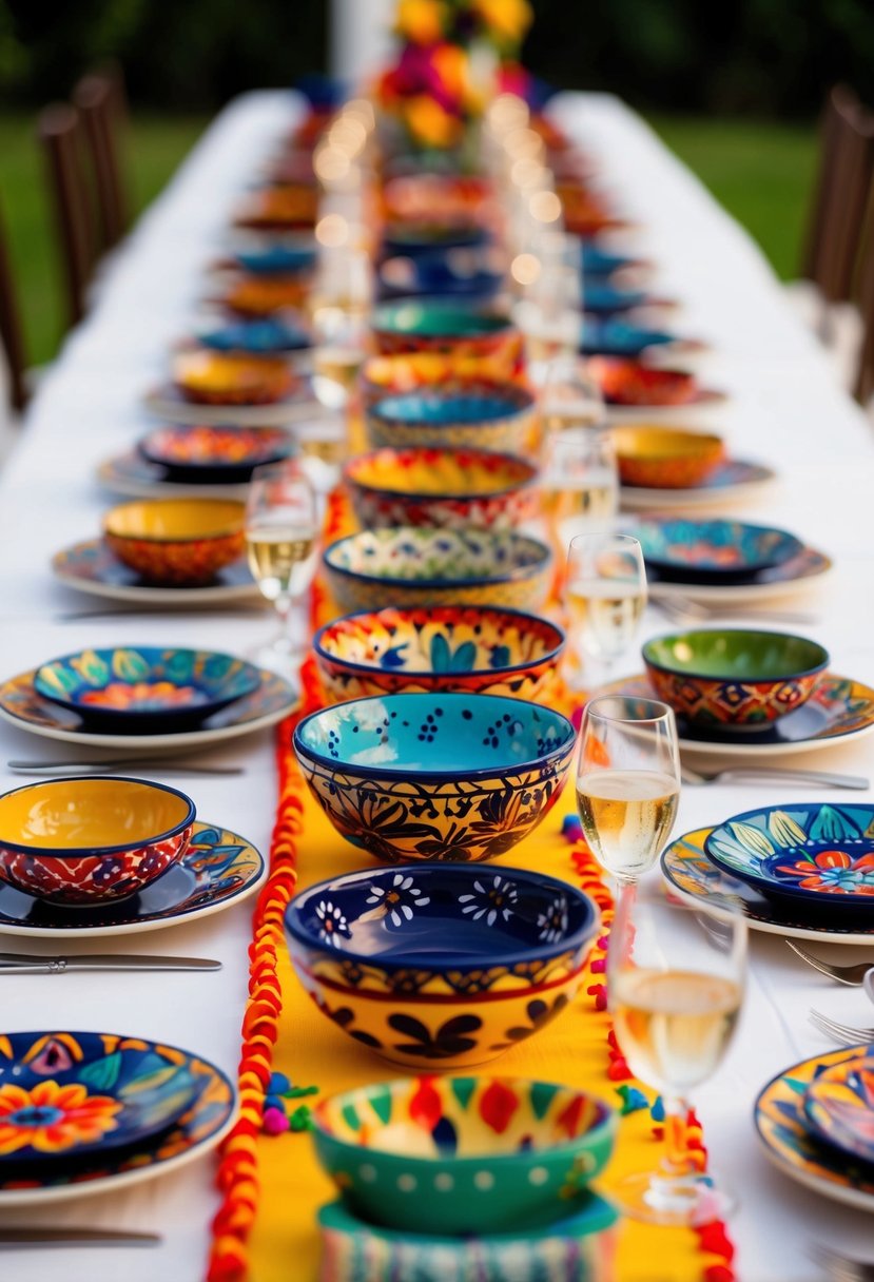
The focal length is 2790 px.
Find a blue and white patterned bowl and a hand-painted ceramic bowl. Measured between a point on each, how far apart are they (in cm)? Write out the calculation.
Blue and white patterned bowl: at (434, 772), depth ≈ 190.9 cm
Hand-painted ceramic bowl: at (440, 957), depth ≈ 181.2 cm
Offset across the image ≈ 11.6 cm
Depth offset = 190.9 − 181.2 = 9.7 cm
Distance = √(offset across the image² + depth offset²) = √(11.6² + 9.7²) = 15.1 cm
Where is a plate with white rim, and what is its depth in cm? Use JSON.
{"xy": [131, 587], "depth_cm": 266.8}
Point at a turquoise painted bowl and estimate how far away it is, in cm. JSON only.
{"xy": [462, 1151], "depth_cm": 156.5}
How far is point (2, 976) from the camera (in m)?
1.87
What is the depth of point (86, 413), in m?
3.53
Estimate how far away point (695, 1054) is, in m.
1.59
